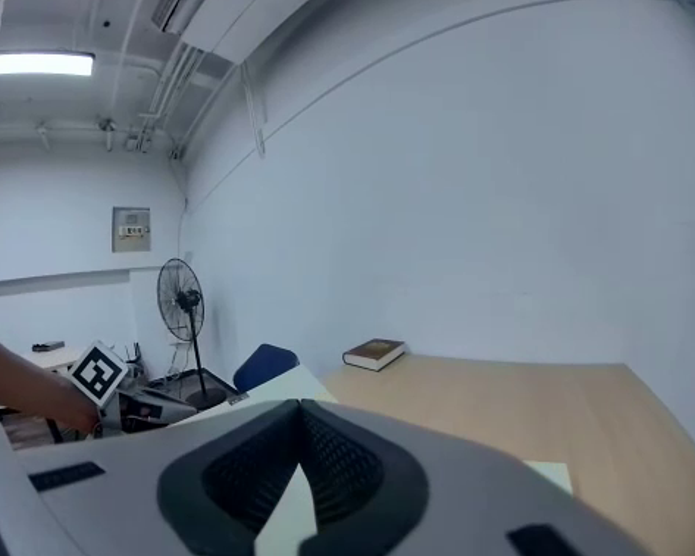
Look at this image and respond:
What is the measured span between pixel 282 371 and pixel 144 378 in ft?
7.743

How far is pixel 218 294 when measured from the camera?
188.2 centimetres

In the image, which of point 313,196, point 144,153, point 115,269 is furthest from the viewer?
point 144,153

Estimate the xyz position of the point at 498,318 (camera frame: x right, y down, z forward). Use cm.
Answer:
(53.2, 13.1, 71.9)

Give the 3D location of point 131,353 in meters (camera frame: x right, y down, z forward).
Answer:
(-2.442, 0.854, 1.716)

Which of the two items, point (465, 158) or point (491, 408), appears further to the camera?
point (465, 158)

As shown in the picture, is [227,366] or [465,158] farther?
[227,366]

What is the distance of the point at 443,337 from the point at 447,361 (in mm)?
91

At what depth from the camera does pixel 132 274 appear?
1.818 metres

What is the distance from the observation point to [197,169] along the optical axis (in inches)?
81.70

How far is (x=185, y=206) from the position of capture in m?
2.319

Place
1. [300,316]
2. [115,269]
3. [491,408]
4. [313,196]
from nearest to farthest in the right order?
[491,408] → [313,196] → [300,316] → [115,269]

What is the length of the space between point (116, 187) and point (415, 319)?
3.254 metres

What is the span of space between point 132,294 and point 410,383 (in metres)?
2.868

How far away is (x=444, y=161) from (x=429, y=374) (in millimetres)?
763

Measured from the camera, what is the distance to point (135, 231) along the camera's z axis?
1.854 metres

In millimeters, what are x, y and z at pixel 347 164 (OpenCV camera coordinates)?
(13, -551, 1029)

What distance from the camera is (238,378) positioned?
0.905 metres

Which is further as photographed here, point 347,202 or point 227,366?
point 227,366

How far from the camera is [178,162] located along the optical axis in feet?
7.448

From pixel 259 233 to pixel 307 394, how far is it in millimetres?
1320

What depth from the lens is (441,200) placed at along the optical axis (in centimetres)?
81.3

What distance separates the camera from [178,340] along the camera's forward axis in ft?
7.115
